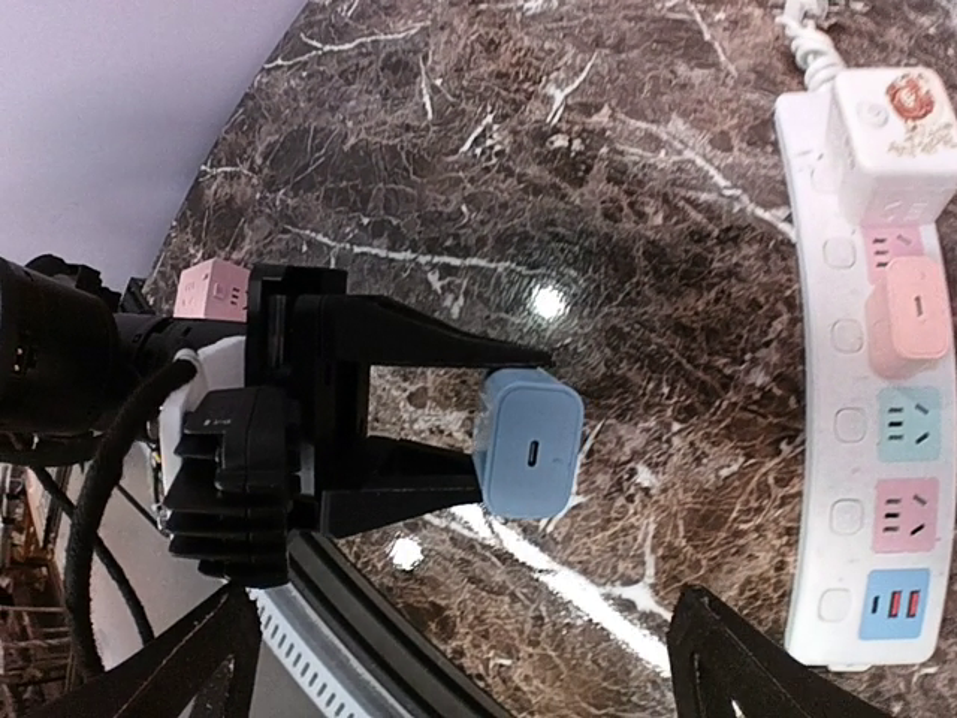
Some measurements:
Would the white power strip at (872, 576) survive a crop that discards the right half of the image? no
If the photo is rotated 90 degrees clockwise, which ends up farther right: the cube at (214, 287) or the white power strip at (872, 576)? the cube
Reading the picture as a north-up map, is the cube at (214, 287) further south than the white power strip at (872, 576)? no
Applying a synthetic depth-of-field filter focused right near the lens, which would lose less detail, the white power strip at (872, 576) or the cube at (214, 287)? the white power strip
Coming at the cube at (214, 287) from the side nearest the gripper: is that from the left or right in the image? right
In the camera image, is it false that the cube at (214, 287) isn't on the white power strip at (872, 576)'s right? no
